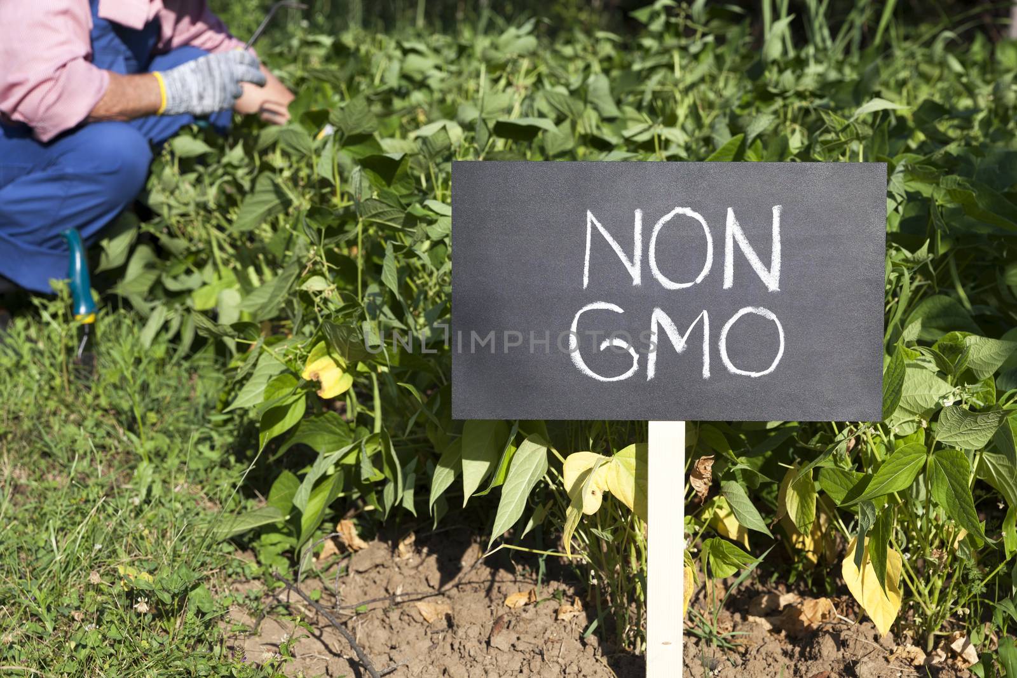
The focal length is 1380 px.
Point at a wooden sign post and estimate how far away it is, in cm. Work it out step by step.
Location: (664, 548)
Opposite edges: (662, 674), (668, 422)
Size in pixels = √((668 − 662)² + (674 − 422)²) = 252 px
Real size ≈ 25.5 cm
Distance from the camera = focal length × real size ÷ size in pixels = 1380 × 25.5 ÷ 252 = 139.6 cm
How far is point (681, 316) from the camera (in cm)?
143.0
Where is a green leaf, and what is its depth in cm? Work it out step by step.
Location: (520, 484)
Opposite edges: (489, 547), (539, 436)
Size in pixels = √((539 − 489)² + (547 − 436)²) = 122 px
Real size ≈ 12.7 cm
Distance from the camera = focal length × real size ÷ size in pixels = 1380 × 12.7 ÷ 122 = 143.7 cm
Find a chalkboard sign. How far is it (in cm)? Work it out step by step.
Location: (668, 290)
Opposite edges: (455, 290), (882, 290)
Size in pixels = 882 − 455 = 427 px
Real size ≈ 44.1 cm
Distance from the camera = focal length × real size ÷ size in pixels = 1380 × 44.1 ÷ 427 = 142.5 cm
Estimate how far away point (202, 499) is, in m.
1.813
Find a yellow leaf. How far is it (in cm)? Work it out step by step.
Location: (583, 489)
Opposite edges: (567, 554), (591, 452)
Size in pixels = √((591 − 567)² + (554 − 452)²) = 105 px
Real size ≈ 10.7 cm
Distance from the camera = focal length × real size ÷ size in pixels = 1380 × 10.7 ÷ 105 = 140.6 cm
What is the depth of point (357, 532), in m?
1.762
